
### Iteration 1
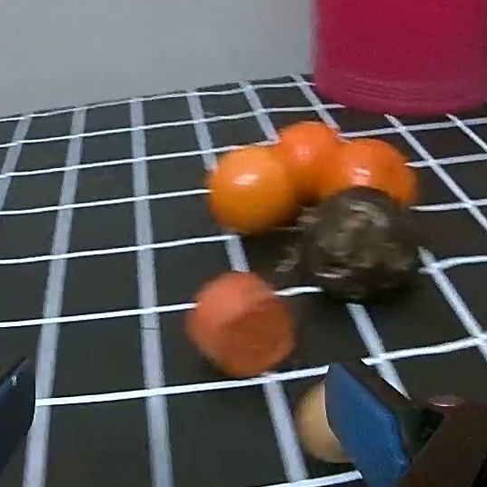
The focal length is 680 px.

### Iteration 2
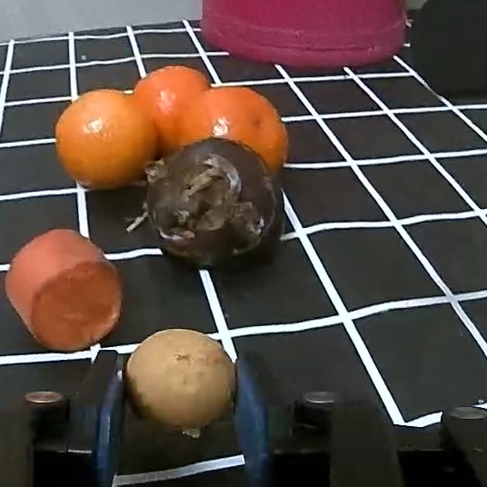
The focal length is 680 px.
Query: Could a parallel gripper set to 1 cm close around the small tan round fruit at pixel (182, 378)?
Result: no
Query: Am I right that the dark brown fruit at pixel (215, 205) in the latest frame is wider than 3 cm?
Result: yes
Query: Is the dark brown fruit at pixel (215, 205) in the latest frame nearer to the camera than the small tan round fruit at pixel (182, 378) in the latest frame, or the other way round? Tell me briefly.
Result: The small tan round fruit is closer to the camera.
